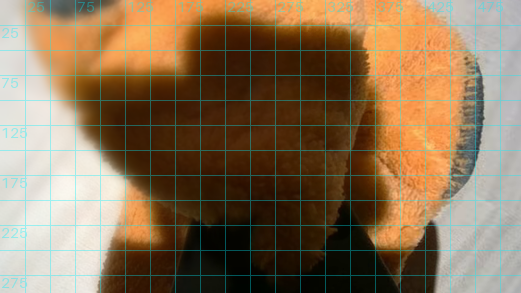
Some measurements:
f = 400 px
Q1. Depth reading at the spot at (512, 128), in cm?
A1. 16.9cm

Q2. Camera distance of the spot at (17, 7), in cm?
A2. 14.0cm

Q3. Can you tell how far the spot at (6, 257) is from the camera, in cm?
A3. 14.5cm

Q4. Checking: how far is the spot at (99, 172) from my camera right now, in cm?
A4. 14.4cm

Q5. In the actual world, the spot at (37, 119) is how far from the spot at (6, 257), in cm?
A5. 5.4cm

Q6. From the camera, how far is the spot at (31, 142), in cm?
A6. 14.2cm

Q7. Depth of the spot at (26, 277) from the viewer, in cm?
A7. 14.5cm

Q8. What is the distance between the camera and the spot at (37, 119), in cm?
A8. 14.1cm

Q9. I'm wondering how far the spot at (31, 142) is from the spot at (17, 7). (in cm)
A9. 5.1cm

